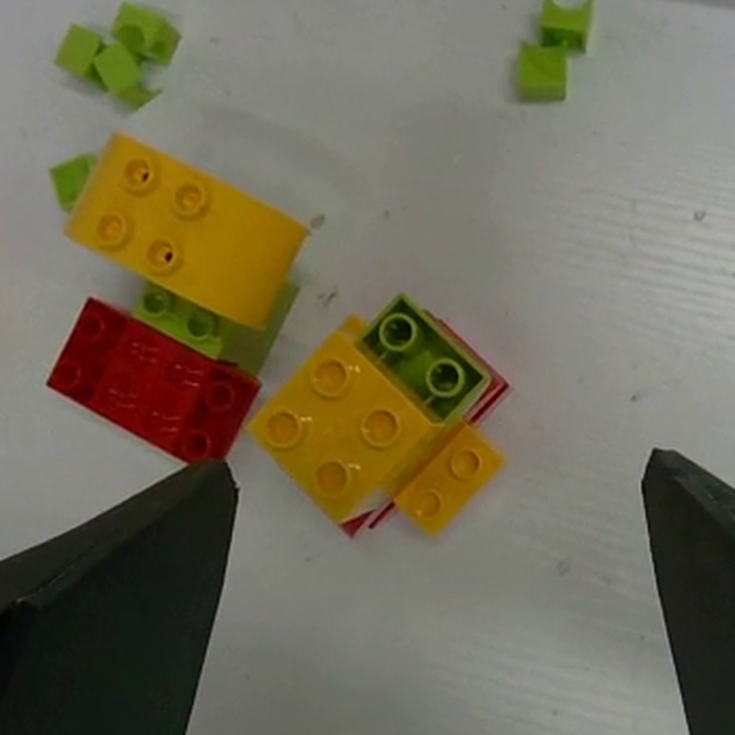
Q1. Along the approach axis only, how far from the fingertips to the lime green brick at pixel (x=143, y=28)? A rough figure will do.
A1. 194 mm

Q2. What's the sideways correction so the jaws line up with the yellow brick at pixel (x=160, y=218)? A rough figure will do.
A2. left: 74 mm

Q3. Sideways move to line up with the lime green brick at pixel (x=143, y=28), please. A rough figure will do.
A3. left: 106 mm

